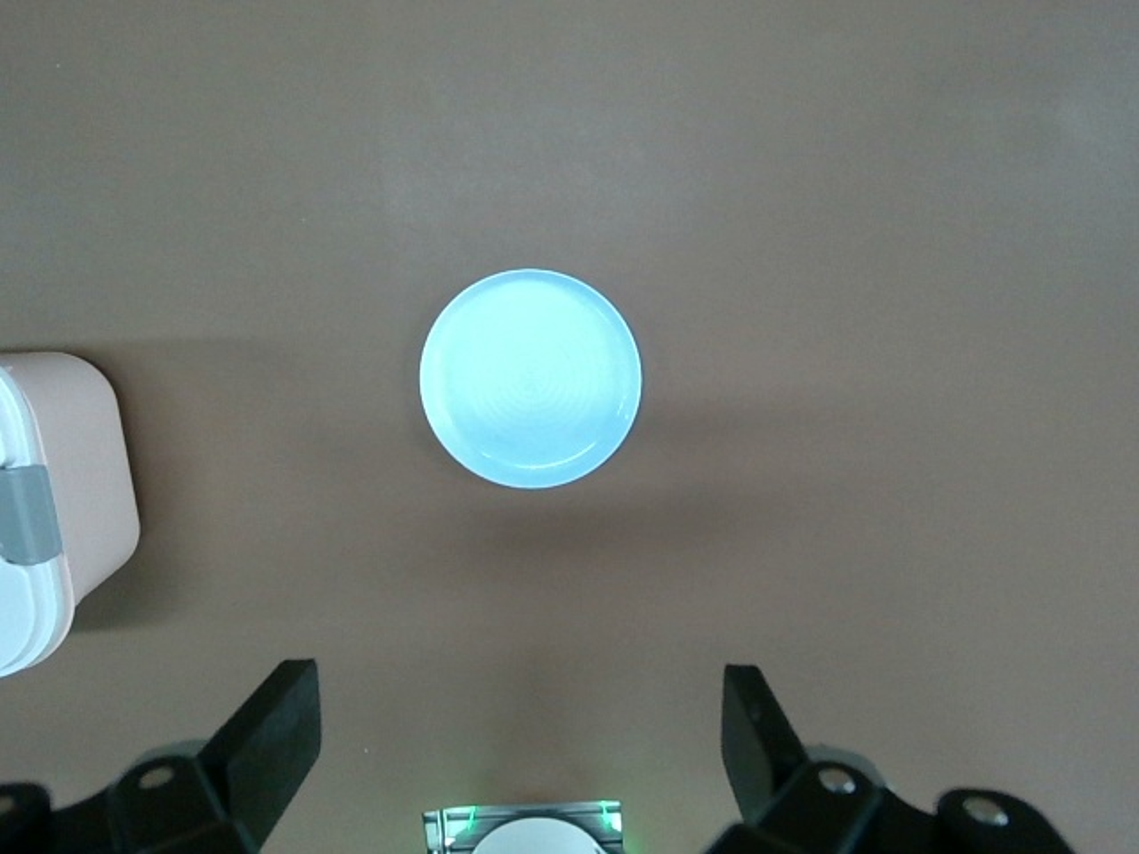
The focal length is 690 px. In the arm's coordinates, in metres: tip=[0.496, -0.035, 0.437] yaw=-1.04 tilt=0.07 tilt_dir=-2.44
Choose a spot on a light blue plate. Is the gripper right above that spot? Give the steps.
Light blue plate: at (531, 363)
Spot straight below the gripper: (549, 404)
Gap right in the picture ≈ -0.016 m
Gap up in the picture ≈ 0.035 m
Picture right, in the arm's axes = (cos(yaw), sin(yaw)) = (cos(-1.04), sin(-1.04)) = (0.506, -0.862)
Picture up, in the arm's axes = (-sin(yaw), cos(yaw)) = (0.862, 0.506)
Move = gap right · picture right + gap up · picture up = -0.016 · (0.506, -0.862) + 0.035 · (0.862, 0.506) = (0.022, 0.032) m
New position = tip + move = (0.496, -0.035) + (0.022, 0.032) = (0.518, -0.003) m
Length of the move = √(0.022² + 0.032²) = 0.039 m
Lined up (within 0.02 m)? 0.039 ≥ 0.02, so no
